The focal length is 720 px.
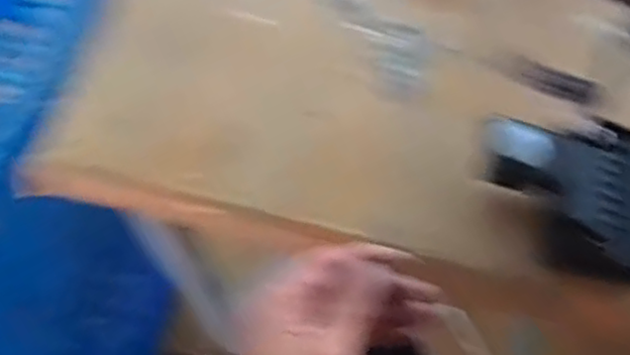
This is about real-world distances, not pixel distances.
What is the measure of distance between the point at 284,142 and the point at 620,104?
27.5 centimetres

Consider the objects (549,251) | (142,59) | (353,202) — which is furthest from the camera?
(142,59)

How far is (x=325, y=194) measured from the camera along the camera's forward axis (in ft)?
1.782

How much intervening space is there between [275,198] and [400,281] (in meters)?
0.167

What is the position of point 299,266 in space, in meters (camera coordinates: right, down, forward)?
(-0.009, 0.050, 0.405)

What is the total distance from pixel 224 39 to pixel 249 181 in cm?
12.4

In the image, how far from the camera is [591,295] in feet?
1.587

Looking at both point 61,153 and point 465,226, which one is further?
point 61,153

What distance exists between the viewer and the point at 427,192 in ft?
1.654

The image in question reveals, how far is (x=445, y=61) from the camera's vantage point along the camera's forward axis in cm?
53.9

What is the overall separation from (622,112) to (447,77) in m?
0.164

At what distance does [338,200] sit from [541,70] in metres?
0.169

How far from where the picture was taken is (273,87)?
0.583 m

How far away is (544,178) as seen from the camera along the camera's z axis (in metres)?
0.465

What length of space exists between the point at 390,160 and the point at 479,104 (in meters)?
0.076

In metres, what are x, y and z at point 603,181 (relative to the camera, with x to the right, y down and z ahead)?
(0.193, 0.003, 0.484)

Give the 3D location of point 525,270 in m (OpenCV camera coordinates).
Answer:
(0.140, 0.062, 0.481)

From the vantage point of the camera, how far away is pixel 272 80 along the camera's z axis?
584mm

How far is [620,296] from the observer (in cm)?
47.5

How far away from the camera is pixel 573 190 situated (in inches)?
18.61

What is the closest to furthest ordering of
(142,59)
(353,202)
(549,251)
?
(549,251) < (353,202) < (142,59)

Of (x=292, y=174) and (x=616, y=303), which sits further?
(x=292, y=174)

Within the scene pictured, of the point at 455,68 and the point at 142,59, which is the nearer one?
the point at 455,68
